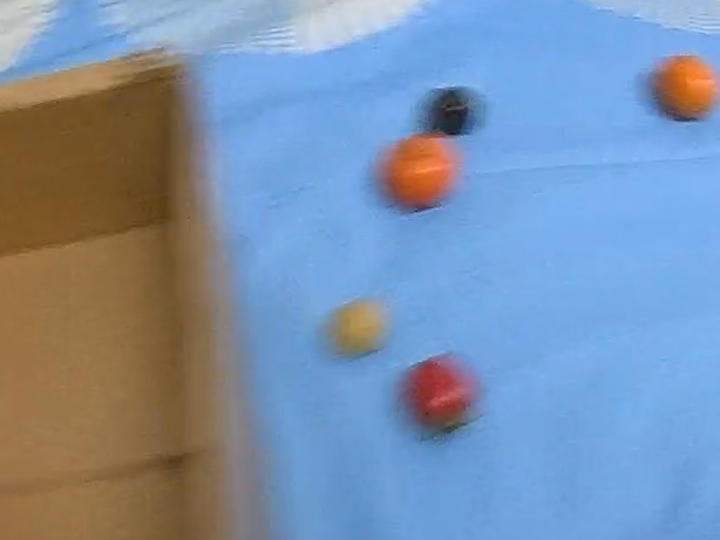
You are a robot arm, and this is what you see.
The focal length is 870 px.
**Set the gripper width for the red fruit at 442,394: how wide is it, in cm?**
about 3 cm

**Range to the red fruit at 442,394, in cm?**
about 39 cm

